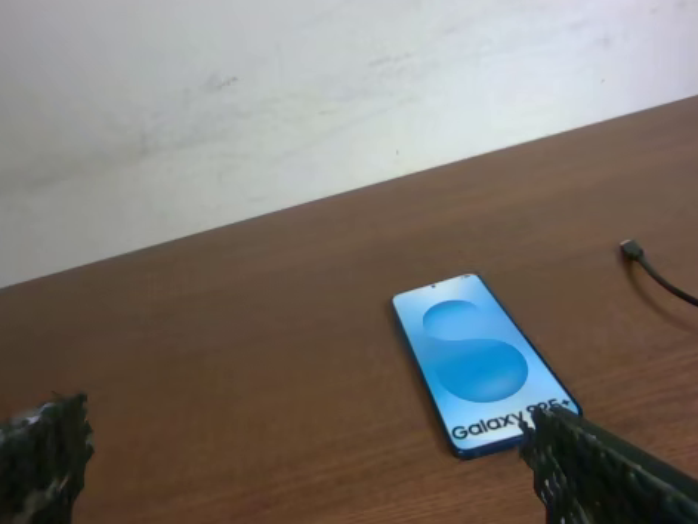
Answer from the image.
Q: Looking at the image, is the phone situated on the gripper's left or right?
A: right
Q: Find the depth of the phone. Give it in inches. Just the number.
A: 11.9
